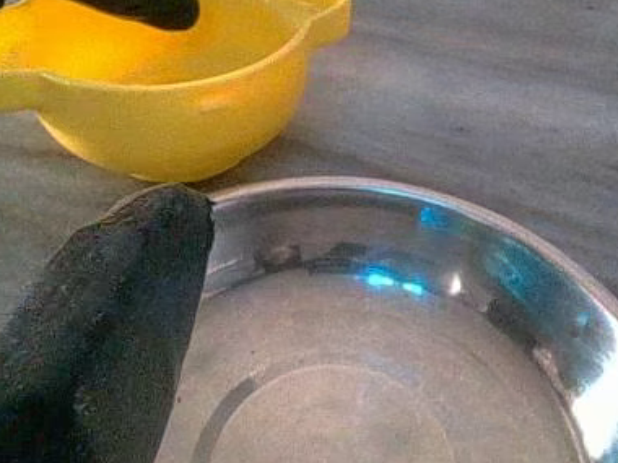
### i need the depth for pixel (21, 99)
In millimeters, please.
202 millimeters

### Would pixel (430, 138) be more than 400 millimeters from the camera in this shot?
No

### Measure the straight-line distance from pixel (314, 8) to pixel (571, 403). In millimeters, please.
169 millimeters

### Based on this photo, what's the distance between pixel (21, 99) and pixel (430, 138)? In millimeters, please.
155 millimeters

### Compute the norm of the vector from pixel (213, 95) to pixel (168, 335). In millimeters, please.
127 millimeters

